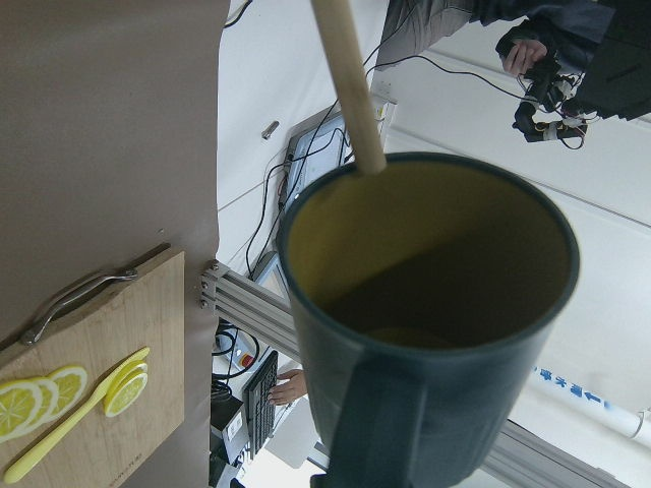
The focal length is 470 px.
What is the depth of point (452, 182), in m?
0.151
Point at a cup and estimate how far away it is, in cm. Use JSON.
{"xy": [430, 268], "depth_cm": 17.3}
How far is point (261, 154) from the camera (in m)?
0.830
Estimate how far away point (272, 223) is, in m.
0.987
